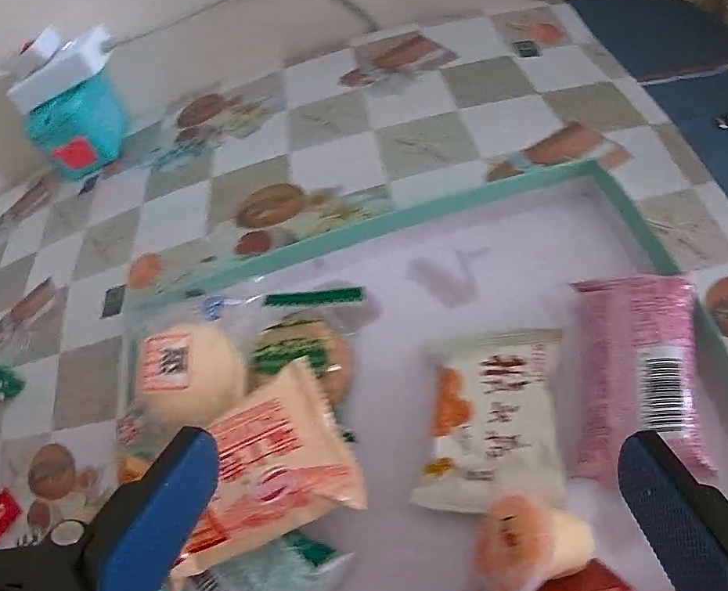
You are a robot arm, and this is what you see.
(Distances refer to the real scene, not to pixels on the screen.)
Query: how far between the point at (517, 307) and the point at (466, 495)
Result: 0.104 metres
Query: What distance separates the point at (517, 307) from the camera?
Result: 0.246 metres
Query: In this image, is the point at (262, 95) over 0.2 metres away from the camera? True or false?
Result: true
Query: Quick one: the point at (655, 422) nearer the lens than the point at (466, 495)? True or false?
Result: true
